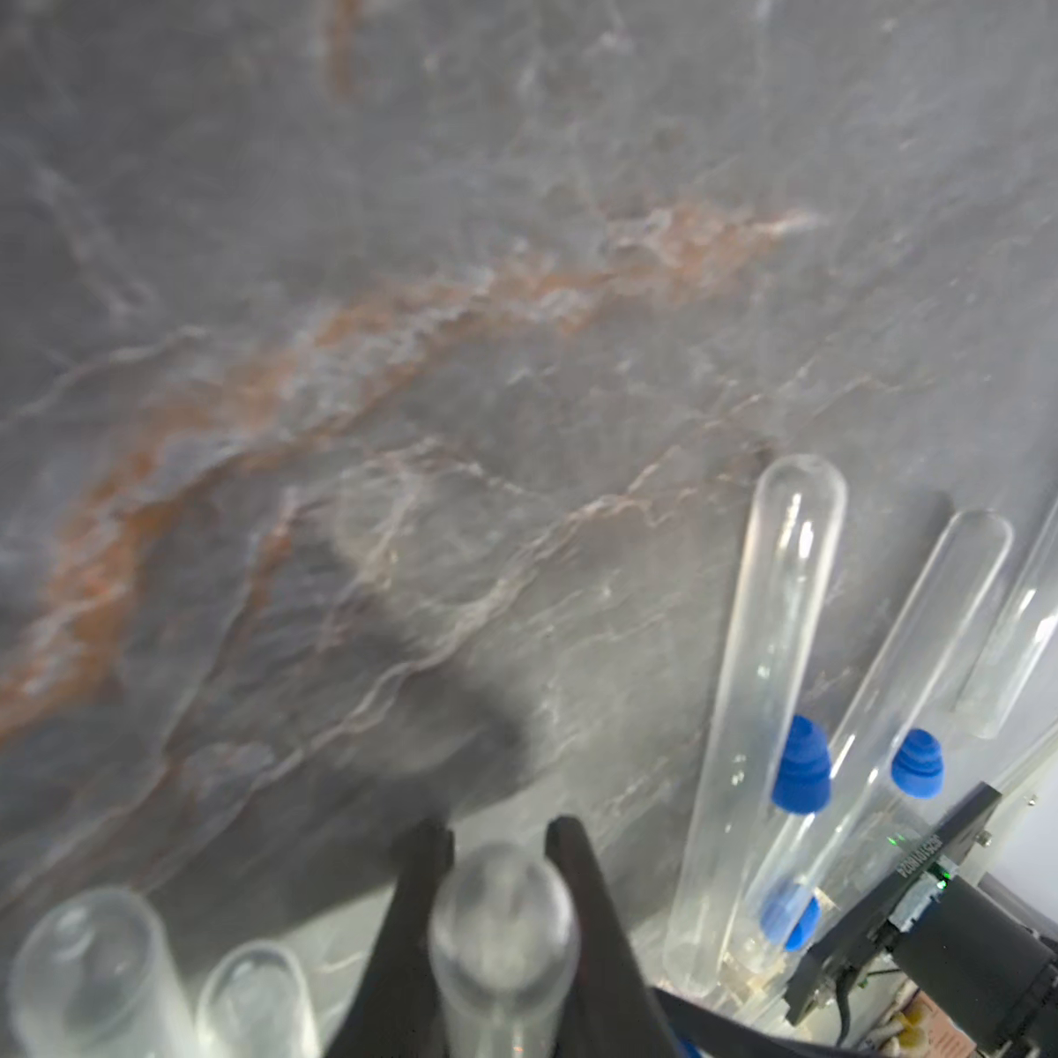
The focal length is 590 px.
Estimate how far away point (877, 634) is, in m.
0.16
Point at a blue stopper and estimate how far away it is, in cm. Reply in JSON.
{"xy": [802, 777], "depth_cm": 13.9}
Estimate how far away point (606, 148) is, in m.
0.06
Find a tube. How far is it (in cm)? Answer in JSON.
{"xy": [796, 516], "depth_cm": 10.6}
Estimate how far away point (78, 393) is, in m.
0.05
